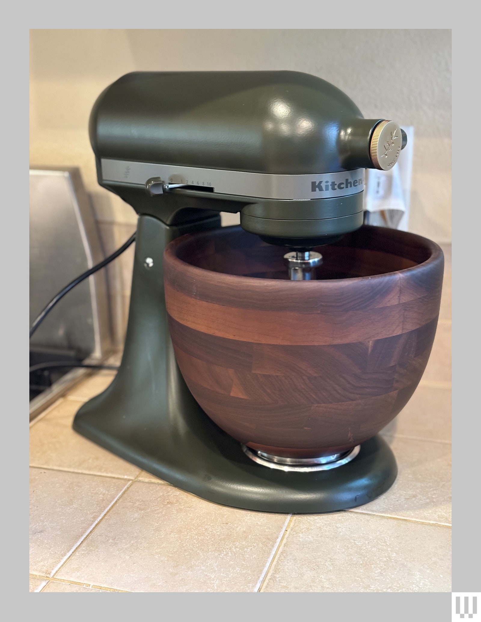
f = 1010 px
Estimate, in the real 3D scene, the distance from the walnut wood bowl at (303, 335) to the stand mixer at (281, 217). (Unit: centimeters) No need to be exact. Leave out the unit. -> 10
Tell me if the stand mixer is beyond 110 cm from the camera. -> no
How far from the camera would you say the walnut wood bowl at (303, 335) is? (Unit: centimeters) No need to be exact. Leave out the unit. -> 74
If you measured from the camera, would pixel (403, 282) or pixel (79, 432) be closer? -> pixel (403, 282)
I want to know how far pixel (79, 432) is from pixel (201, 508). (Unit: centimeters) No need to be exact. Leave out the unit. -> 18
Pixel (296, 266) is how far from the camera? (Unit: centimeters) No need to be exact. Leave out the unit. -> 85
